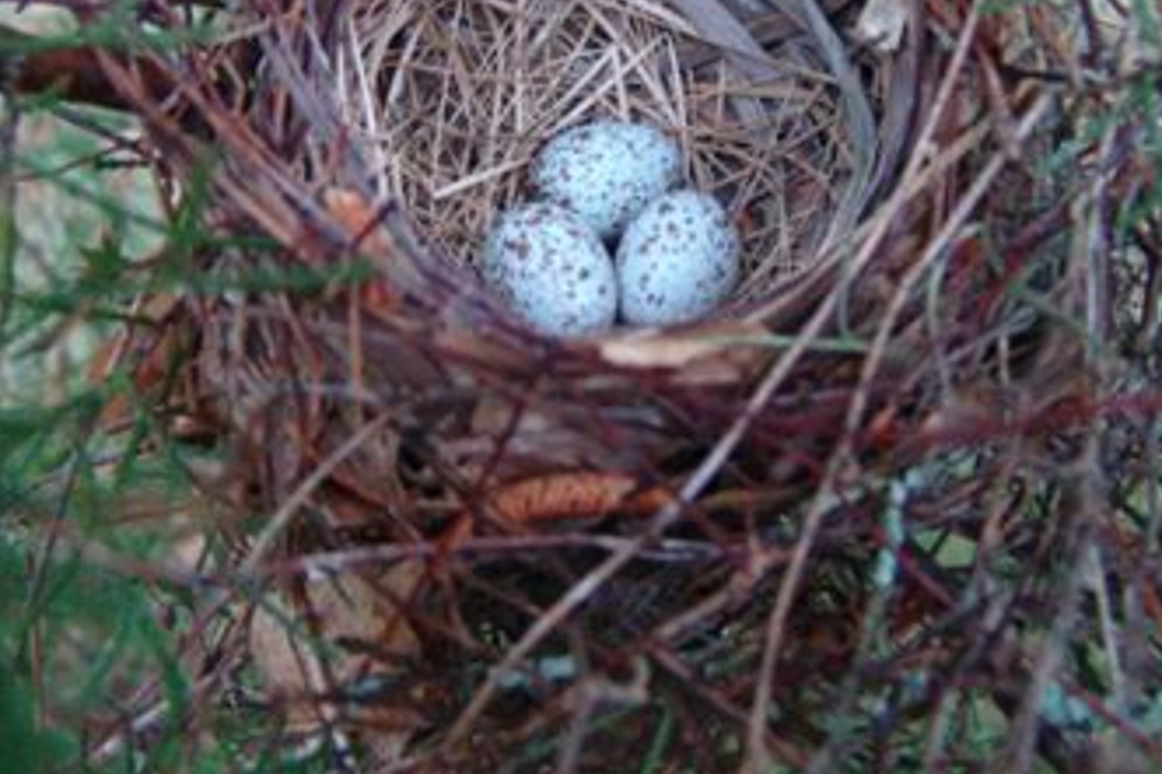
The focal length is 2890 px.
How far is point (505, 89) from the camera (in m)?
0.49
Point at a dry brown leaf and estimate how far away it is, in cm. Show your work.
Position in the image: (572, 499)
Edges: (488, 502), (666, 492)
Size in the image = √((666 − 488)² + (502 − 492)²) = 178 px
Actual size ≈ 2.3 cm
Distance = focal length × actual size / size in the image = 2890 × 2.3 / 178 = 37.3 cm
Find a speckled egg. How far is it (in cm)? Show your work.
Position in the image: (607, 173)
Edges: (533, 180), (680, 162)
Size in the image = √((680 − 533)² + (180 − 162)²) = 148 px
Actual size ≈ 2.4 cm
Distance = focal length × actual size / size in the image = 2890 × 2.4 / 148 = 46.9 cm
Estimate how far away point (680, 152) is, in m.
0.49
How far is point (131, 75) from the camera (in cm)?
37.3
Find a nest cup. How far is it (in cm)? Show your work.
Position in the image: (614, 40)
Edges: (306, 54), (894, 61)
Size in the image = √((894 − 306)² + (61 − 54)²) = 588 px
Actual size ≈ 9.6 cm
Distance = focal length × actual size / size in the image = 2890 × 9.6 / 588 = 47.2 cm
